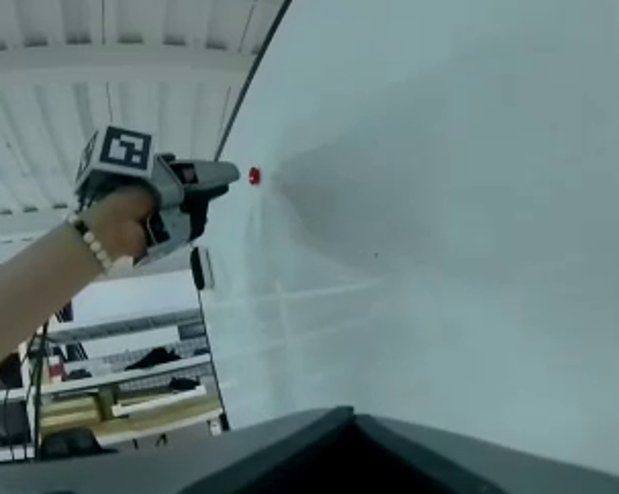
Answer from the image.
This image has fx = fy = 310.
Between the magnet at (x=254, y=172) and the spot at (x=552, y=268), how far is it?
433 millimeters

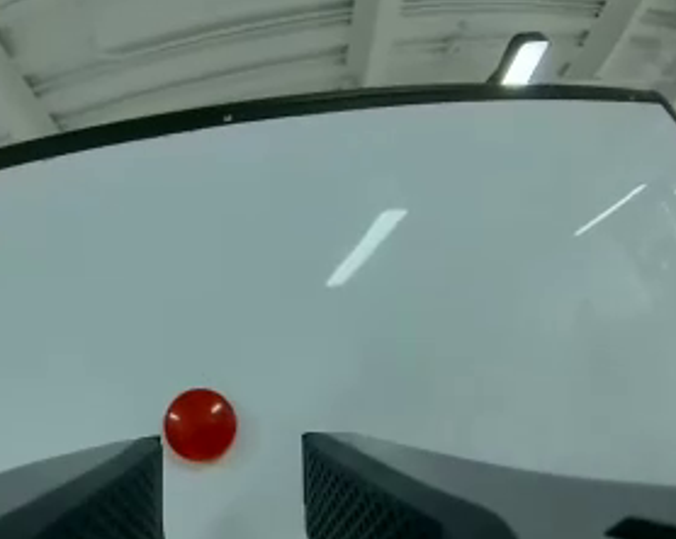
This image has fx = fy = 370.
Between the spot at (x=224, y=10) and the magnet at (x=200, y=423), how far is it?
1581 millimeters

